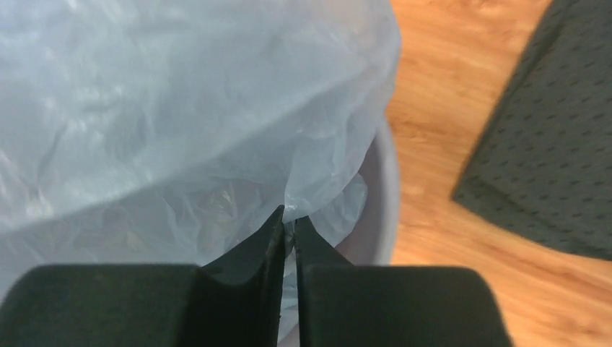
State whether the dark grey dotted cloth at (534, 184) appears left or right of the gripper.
Right.
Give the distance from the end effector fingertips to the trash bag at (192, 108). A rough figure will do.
116 millimeters.
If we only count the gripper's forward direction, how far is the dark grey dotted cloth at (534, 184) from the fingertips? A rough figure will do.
143 millimeters.
